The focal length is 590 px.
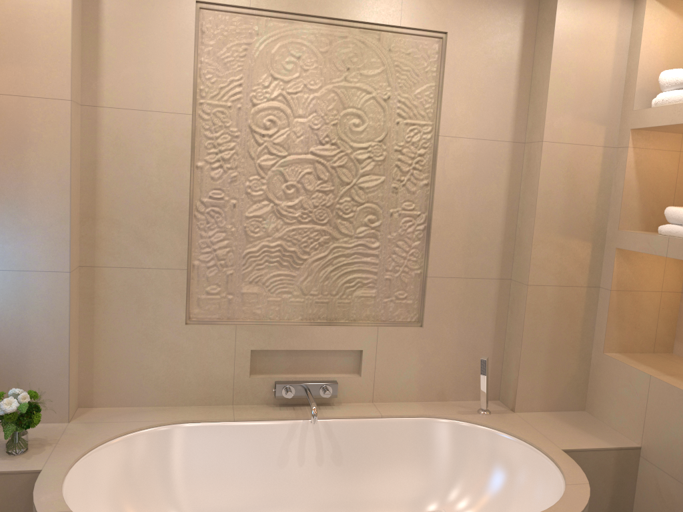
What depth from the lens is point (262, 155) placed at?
2.52 metres

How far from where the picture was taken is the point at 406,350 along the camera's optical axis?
2748mm

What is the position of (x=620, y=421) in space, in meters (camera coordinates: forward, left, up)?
(2.58, -1.22, -0.72)

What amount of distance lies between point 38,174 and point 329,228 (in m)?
1.17

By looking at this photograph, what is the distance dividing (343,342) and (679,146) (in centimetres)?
174

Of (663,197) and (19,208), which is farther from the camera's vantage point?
(663,197)

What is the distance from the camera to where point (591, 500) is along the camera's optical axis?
2.44 metres

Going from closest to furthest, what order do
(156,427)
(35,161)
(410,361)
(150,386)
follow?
(35,161) < (156,427) < (150,386) < (410,361)

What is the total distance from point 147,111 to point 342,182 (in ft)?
2.81

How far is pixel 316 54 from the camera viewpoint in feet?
8.22

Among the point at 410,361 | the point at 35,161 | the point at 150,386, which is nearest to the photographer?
the point at 35,161

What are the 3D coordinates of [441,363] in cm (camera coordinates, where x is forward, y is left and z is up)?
(279, -47, -51)

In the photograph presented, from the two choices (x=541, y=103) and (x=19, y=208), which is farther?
(x=541, y=103)

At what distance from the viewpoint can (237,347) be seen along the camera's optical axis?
258 centimetres

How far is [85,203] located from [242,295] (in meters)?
0.73

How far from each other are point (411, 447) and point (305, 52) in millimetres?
1764

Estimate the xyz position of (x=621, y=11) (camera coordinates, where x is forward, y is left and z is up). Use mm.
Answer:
(2584, -1222, 1068)

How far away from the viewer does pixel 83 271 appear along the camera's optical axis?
7.88 ft

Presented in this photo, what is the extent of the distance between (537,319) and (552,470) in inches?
27.3

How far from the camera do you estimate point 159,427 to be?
7.76ft

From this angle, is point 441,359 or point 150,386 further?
point 441,359

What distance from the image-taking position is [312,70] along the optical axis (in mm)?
2513

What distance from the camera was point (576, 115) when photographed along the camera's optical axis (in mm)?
2605
